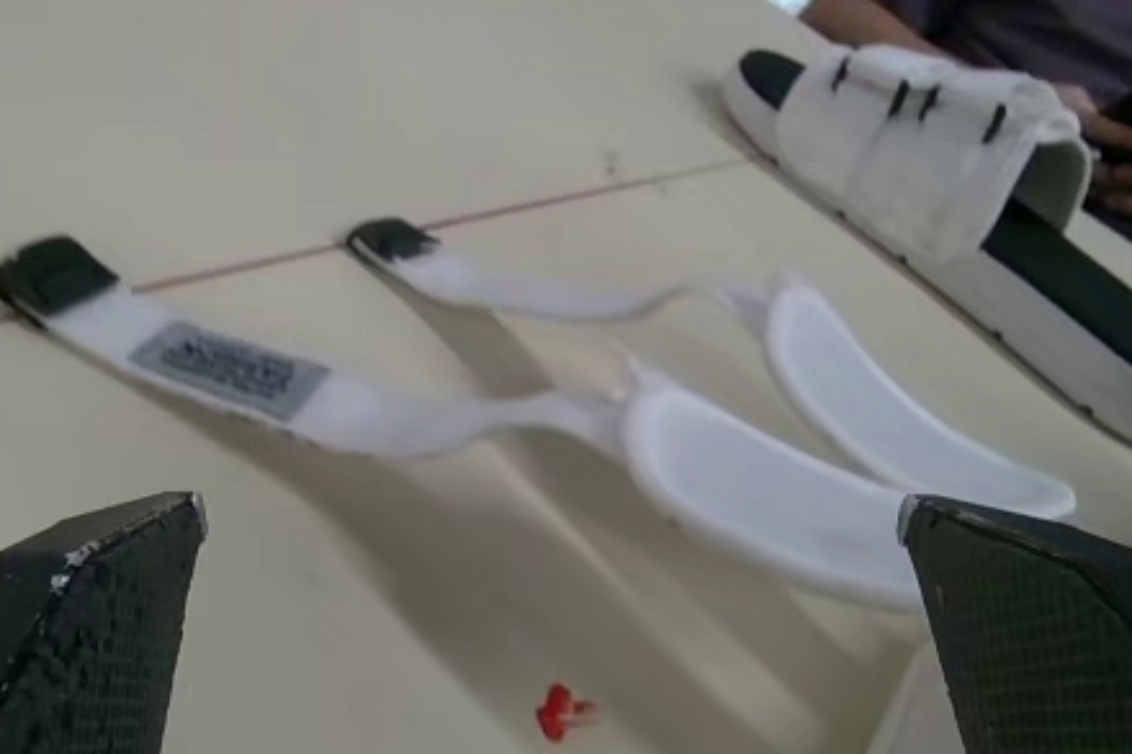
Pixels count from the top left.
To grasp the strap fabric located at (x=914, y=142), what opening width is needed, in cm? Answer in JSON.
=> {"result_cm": 8}
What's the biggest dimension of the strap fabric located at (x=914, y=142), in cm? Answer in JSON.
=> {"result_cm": 14}
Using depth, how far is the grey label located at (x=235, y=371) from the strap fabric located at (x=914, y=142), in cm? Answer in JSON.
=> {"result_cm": 33}
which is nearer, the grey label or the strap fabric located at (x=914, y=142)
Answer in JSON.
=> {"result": "grey label"}
